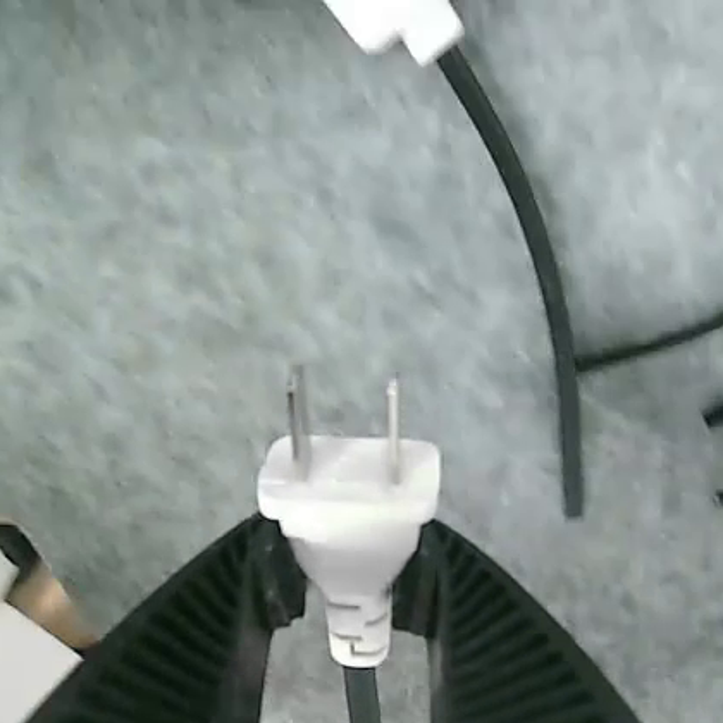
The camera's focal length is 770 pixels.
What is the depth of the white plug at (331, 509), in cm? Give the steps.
Physical span ≈ 2.4 cm
Edges: (259, 486), (417, 538)
Apparent span = sqrt((417 - 259)^2 + (538 - 486)^2) = 166 px
Depth = focal length * physical span / apparent span = 770 * 2.4 / 166 = 11.1 cm
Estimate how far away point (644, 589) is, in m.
0.242
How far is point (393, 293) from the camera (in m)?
0.200
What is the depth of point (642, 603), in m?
0.245
